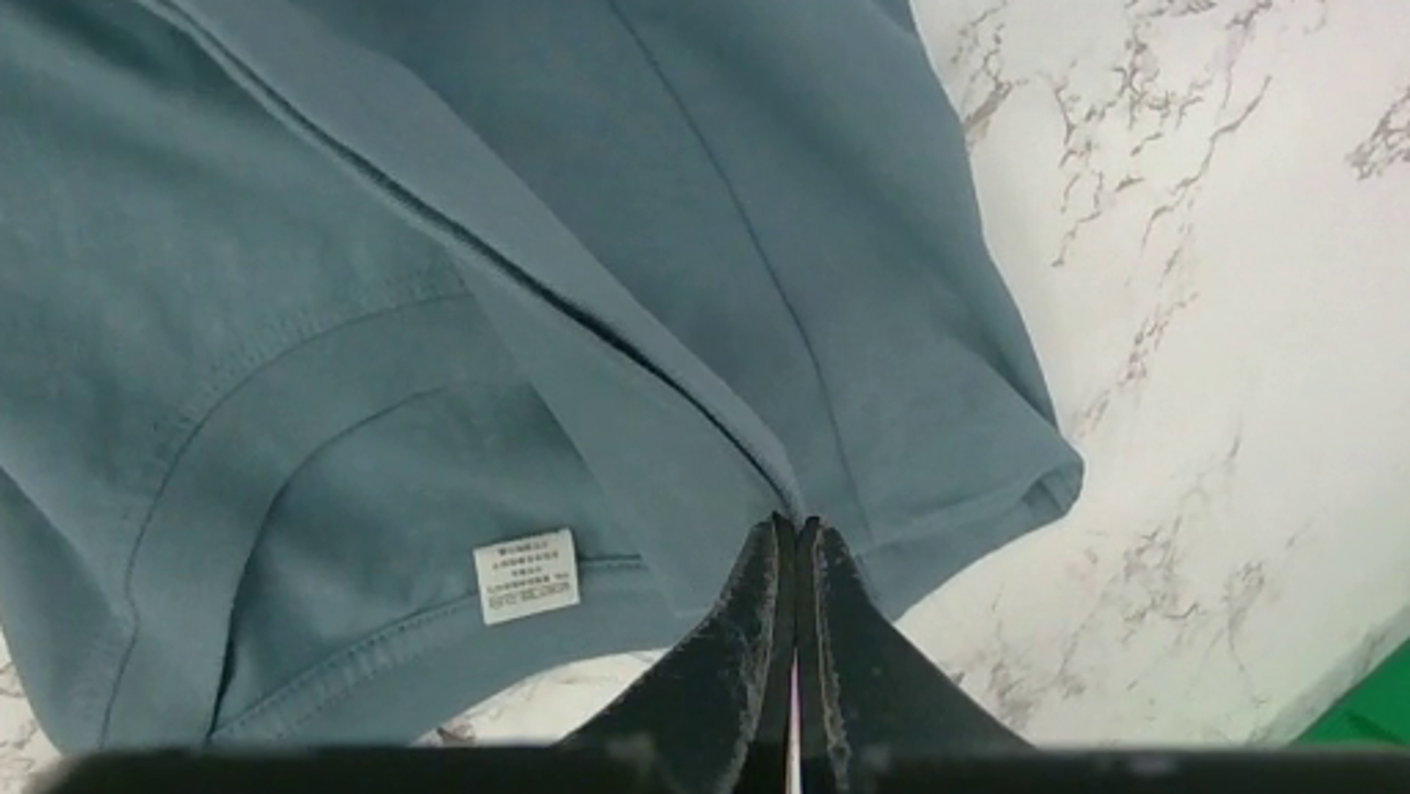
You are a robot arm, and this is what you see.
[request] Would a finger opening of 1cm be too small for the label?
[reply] Yes.
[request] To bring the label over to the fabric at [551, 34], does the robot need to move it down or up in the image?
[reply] up
